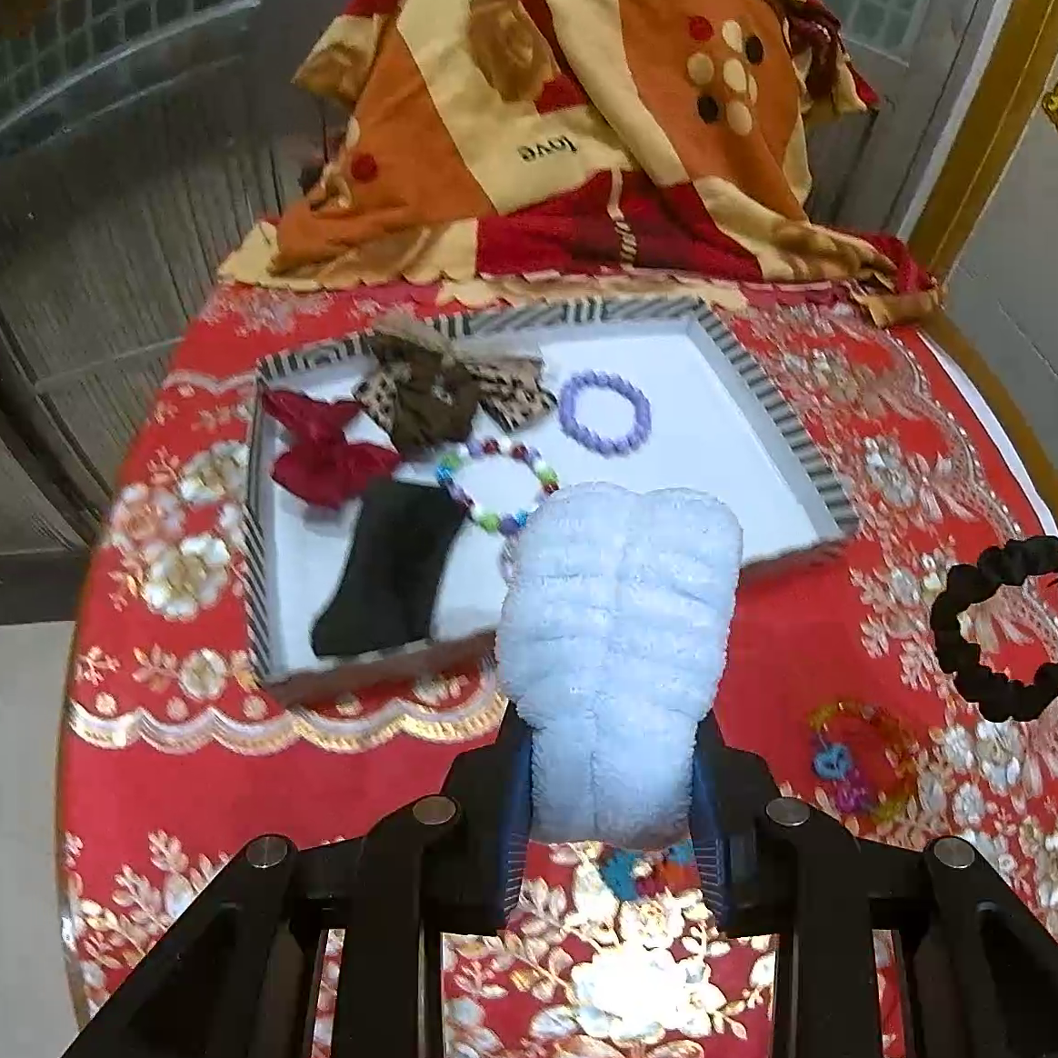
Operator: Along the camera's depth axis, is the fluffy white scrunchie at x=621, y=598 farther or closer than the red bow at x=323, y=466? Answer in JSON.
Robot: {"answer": "closer"}
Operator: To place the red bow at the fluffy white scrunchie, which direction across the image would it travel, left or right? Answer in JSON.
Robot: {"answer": "right"}
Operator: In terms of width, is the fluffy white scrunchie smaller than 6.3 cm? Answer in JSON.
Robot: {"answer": true}
